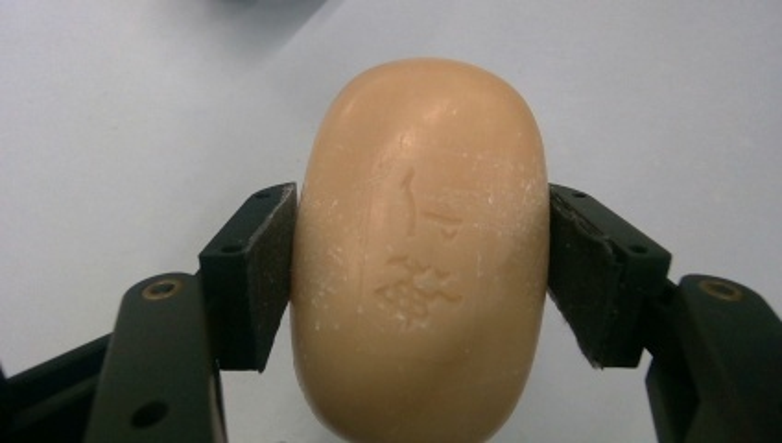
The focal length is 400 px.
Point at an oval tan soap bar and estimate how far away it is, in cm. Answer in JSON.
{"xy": [421, 242], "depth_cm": 8.0}
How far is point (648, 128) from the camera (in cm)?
19.7
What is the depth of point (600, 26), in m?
0.212
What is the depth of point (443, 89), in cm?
9.0
